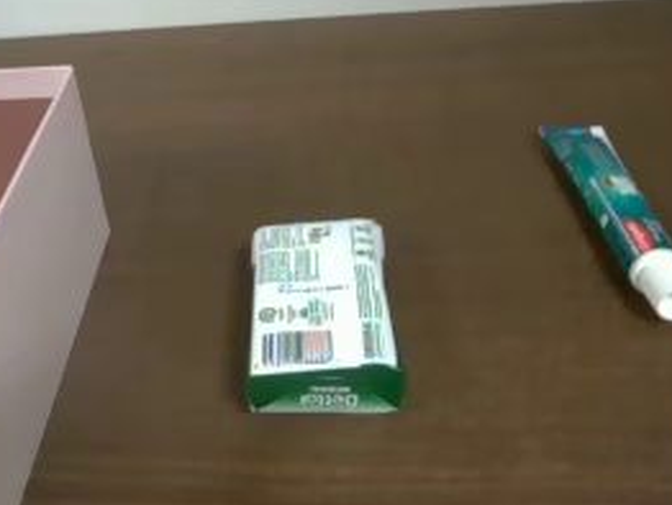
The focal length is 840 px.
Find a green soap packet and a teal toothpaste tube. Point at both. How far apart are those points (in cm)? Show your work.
Green soap packet: at (324, 362), depth ≈ 29.2 cm
Teal toothpaste tube: at (632, 231), depth ≈ 34.8 cm
Difference across the image ≈ 14.1 cm
Depth difference = 34.8 - 29.2 = 5.6 cm
Straight-line distance = √(difference across the image² + depth difference²) = √(14.1² + 5.6²) = 15.2 cm
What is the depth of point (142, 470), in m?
0.294
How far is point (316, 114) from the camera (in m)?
0.498
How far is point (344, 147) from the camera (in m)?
0.462
